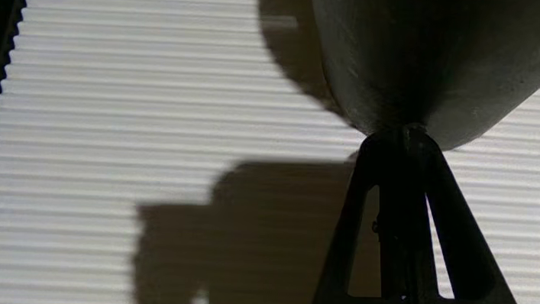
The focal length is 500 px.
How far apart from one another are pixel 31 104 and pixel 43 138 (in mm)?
12

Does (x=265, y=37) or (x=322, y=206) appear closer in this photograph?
(x=322, y=206)

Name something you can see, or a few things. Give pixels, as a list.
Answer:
- cup [478, 2]

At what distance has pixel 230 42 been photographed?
16.1 cm

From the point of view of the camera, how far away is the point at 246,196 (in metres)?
0.143

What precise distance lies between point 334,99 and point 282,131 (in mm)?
19

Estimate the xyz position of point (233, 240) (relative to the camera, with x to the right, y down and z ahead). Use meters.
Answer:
(-0.010, 0.024, 0.140)

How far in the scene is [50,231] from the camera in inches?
5.80

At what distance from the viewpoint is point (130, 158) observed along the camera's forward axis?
0.499 ft

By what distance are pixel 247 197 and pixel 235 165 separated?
0.034ft

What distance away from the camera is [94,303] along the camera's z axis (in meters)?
0.138

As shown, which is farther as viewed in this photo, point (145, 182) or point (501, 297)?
point (145, 182)

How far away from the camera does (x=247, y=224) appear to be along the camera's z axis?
0.141m

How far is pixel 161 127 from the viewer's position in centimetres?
15.4

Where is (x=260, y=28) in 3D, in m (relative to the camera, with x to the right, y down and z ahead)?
(-0.003, -0.039, 0.162)

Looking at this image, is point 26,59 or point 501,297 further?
point 26,59

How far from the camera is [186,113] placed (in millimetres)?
155

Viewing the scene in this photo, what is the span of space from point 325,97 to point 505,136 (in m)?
0.056
